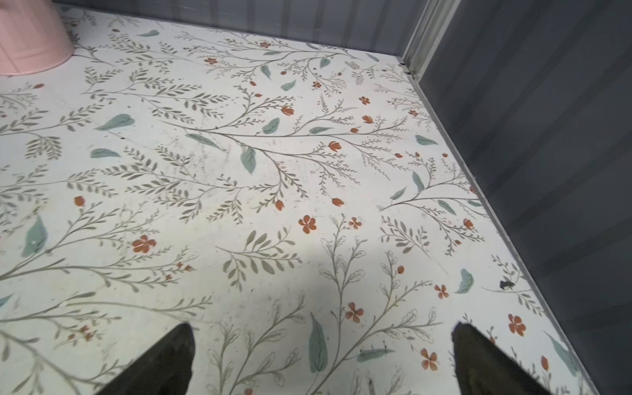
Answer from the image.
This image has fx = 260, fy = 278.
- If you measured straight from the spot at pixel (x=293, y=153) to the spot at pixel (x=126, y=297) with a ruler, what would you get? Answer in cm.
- ~18.0 centimetres.
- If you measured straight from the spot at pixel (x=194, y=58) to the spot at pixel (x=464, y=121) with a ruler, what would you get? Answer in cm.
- ~39.8 centimetres.
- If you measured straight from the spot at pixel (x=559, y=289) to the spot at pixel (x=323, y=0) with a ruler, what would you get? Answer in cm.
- ~49.0 centimetres.
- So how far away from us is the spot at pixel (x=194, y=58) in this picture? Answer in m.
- ~0.344 metres.
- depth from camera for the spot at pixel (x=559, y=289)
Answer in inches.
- ~10.9 inches.
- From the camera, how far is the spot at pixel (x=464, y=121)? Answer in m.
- ~0.399 metres.
